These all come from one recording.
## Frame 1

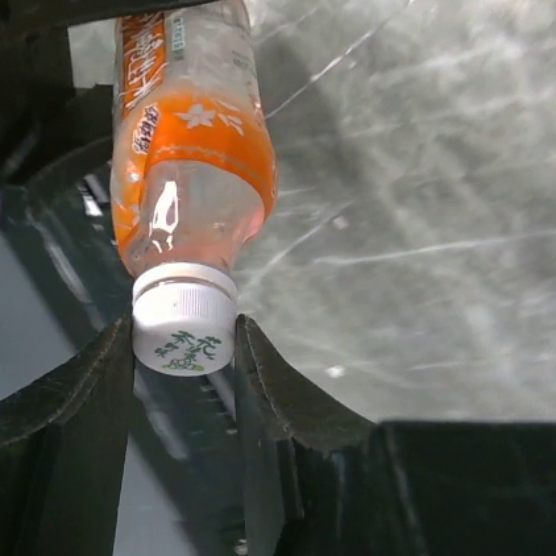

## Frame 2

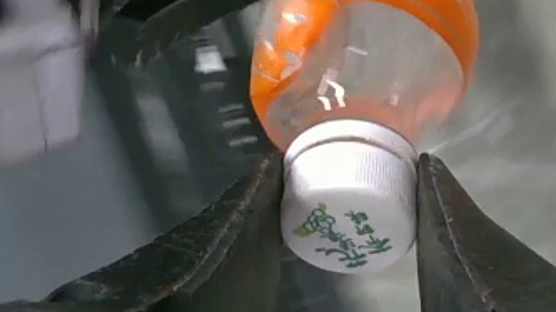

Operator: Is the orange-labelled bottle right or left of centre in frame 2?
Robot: right
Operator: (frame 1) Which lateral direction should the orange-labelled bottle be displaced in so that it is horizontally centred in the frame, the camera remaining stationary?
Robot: right
